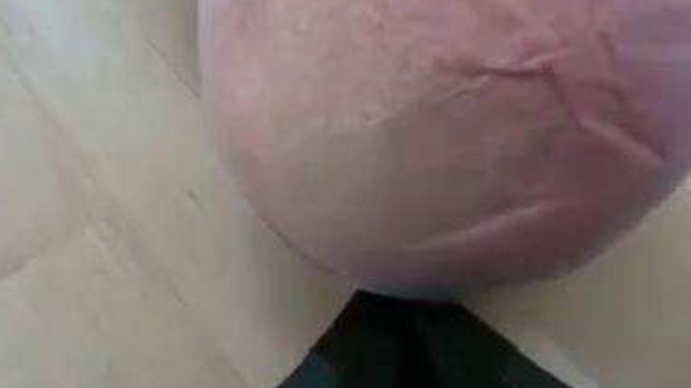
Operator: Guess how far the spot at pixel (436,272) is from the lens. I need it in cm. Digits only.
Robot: 8.1
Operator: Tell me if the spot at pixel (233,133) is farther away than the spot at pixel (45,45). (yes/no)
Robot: No
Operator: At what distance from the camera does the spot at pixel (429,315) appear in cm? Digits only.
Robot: 8.7
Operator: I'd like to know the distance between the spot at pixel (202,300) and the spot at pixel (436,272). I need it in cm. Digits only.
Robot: 4.6
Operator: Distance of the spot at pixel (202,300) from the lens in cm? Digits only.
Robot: 10.7
